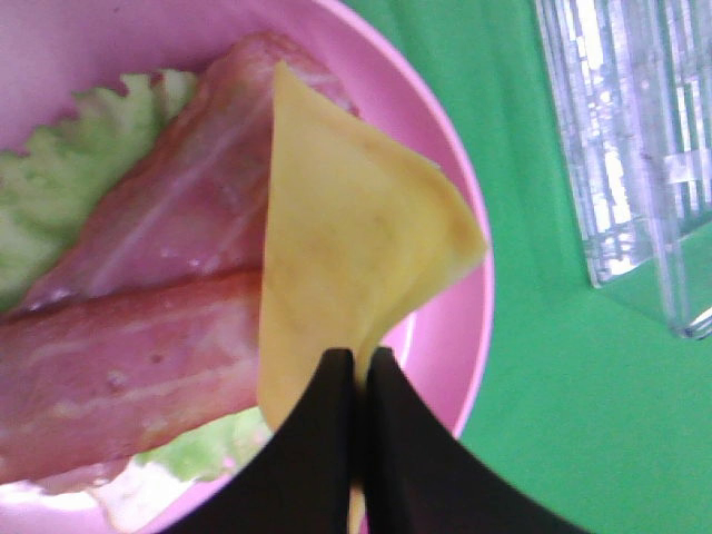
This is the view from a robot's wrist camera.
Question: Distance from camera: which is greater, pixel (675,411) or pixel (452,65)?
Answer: pixel (675,411)

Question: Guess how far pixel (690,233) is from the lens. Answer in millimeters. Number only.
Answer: 286

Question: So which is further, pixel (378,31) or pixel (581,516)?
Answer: pixel (581,516)

